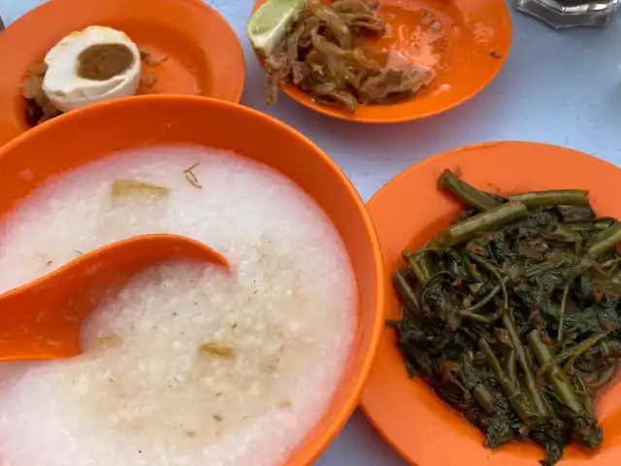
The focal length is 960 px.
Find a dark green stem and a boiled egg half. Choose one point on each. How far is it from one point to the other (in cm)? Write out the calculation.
Dark green stem: at (509, 386), depth ≈ 43.9 cm
Boiled egg half: at (91, 68), depth ≈ 53.2 cm
Offset in the image plane ≈ 26.6 cm
Depth offset = 53.2 - 43.9 = 9.3 cm
Total distance = √(offset in the image plane² + depth offset²) = √(26.6² + 9.3²) = 28.2 cm
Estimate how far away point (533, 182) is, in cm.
49.1
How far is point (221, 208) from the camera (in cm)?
41.9
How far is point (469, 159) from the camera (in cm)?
49.3
